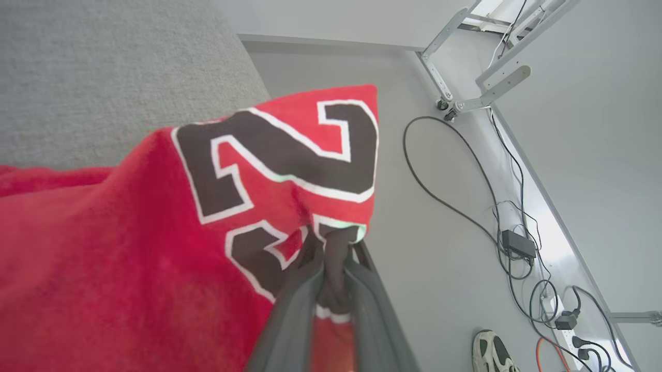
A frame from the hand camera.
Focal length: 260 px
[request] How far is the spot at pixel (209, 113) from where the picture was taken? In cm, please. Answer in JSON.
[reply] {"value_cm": 17}
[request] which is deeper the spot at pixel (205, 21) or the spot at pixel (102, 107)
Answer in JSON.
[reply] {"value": "spot at pixel (205, 21)"}
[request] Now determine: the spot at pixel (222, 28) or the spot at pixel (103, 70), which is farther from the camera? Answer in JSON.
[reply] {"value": "spot at pixel (222, 28)"}
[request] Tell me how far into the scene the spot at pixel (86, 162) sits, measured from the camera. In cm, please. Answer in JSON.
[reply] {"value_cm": 12}
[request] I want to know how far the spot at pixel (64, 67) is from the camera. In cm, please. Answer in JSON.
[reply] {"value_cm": 14}
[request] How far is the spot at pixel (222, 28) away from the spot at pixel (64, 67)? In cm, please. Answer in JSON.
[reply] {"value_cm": 13}
